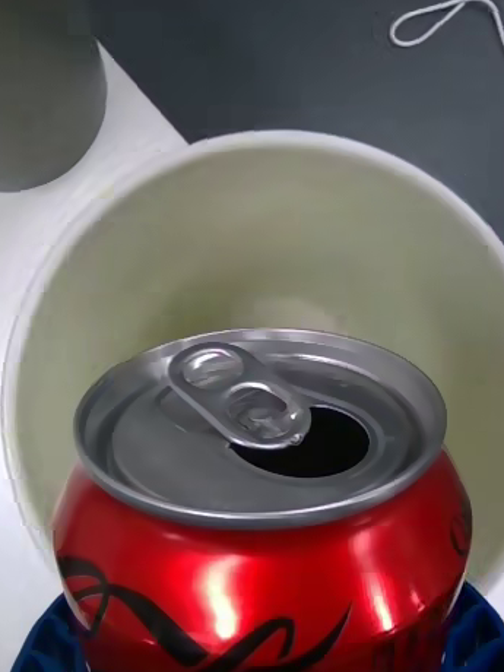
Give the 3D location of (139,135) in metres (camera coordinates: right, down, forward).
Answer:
(-0.088, -0.157, 0.471)

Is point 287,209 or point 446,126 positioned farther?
point 446,126

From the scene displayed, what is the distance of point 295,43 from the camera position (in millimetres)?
1200

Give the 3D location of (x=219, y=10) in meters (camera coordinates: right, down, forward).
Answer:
(-0.063, -0.642, 1.197)

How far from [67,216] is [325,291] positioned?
24.9 cm

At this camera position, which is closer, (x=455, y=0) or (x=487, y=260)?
(x=487, y=260)

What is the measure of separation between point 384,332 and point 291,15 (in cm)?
110.5

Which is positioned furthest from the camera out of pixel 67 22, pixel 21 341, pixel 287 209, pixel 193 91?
pixel 193 91

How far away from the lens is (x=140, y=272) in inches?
10.51

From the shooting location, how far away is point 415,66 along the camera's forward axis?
1.20 metres

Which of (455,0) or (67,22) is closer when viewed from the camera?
(67,22)

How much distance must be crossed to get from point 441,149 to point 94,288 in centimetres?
110.7

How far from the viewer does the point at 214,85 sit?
3.881ft

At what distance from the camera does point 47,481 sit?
22.2cm

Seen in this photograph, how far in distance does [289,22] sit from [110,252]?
1.14 meters

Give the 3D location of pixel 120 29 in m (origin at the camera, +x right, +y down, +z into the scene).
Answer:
(-0.255, -0.593, 1.178)

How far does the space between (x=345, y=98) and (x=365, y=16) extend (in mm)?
175

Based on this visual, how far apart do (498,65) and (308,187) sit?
1.18 m

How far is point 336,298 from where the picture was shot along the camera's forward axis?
0.31 meters

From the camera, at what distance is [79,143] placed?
45.0 centimetres

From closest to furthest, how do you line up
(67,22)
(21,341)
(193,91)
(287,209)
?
(21,341) < (287,209) < (67,22) < (193,91)

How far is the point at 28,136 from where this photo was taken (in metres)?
0.39

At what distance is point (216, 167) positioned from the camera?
0.23m
